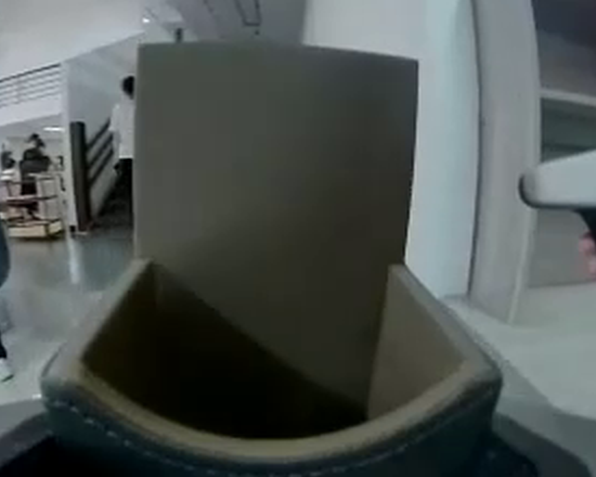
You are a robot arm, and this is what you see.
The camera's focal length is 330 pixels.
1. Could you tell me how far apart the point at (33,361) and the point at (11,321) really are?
About 0.50 meters.
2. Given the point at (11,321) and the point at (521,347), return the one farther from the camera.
The point at (11,321).
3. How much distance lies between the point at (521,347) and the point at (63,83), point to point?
About 3.79 meters.
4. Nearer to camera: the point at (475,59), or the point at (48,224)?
The point at (475,59).
